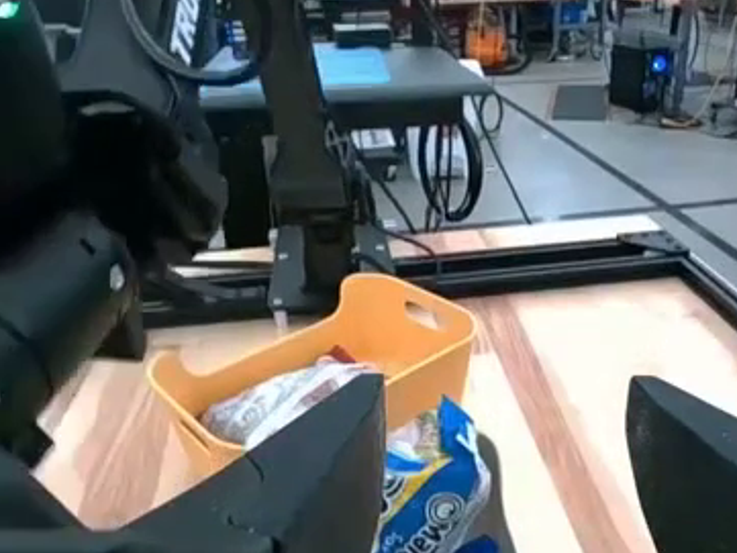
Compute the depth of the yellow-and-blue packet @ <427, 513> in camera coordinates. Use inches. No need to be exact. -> 10 in.
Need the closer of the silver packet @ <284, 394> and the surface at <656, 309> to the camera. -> The silver packet @ <284, 394>.
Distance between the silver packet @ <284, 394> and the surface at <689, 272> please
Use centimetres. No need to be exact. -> 48 cm.
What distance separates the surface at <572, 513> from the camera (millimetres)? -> 415 mm.
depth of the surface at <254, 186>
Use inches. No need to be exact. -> 42 in.
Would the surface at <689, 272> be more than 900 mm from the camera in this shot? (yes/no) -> No.
